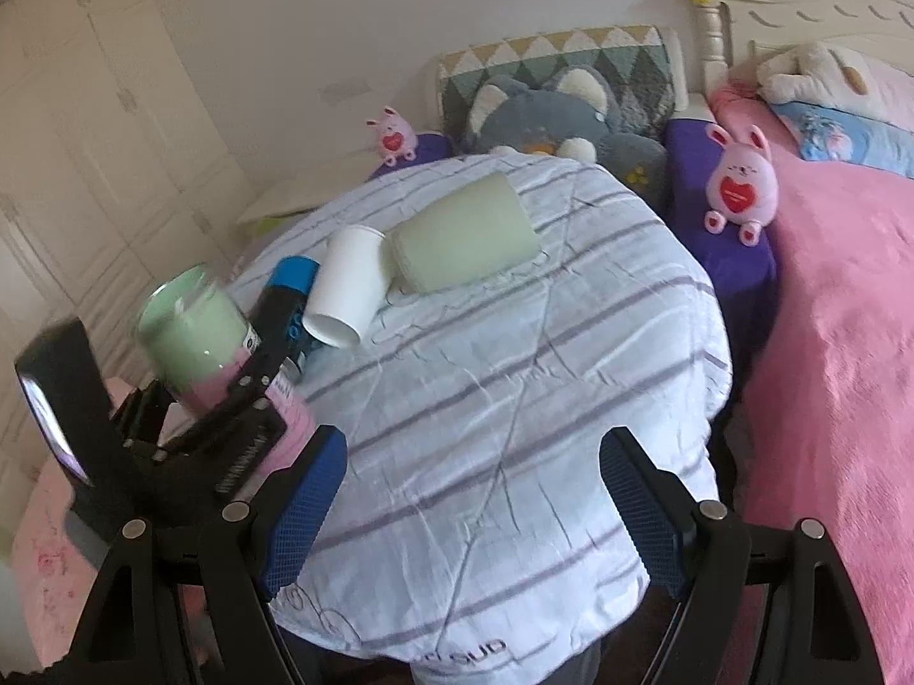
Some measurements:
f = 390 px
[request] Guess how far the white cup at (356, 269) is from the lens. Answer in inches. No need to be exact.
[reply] Roughly 12in.
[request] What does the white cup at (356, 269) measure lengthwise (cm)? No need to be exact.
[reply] Roughly 10cm.
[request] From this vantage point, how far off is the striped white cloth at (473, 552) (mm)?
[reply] Roughly 181mm.
